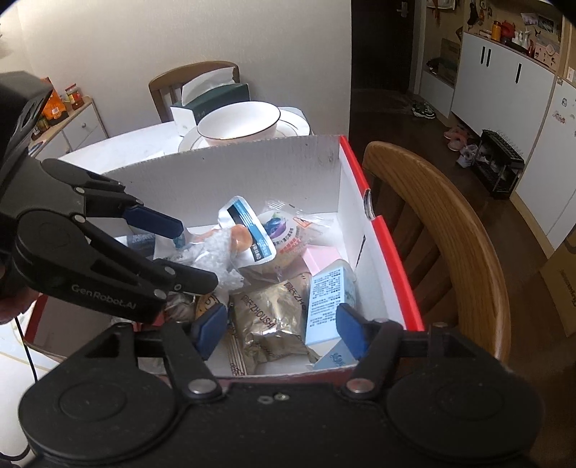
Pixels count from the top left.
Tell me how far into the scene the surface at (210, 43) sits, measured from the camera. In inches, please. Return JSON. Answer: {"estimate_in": 36.4}
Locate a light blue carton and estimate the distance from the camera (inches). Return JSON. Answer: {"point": [326, 292], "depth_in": 8.2}
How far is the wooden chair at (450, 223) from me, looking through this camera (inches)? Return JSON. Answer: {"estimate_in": 11.9}
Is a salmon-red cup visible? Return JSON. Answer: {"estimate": false}
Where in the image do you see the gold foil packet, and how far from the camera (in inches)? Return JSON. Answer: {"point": [274, 310], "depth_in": 8.1}
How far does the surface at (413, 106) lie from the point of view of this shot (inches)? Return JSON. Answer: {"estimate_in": 87.6}
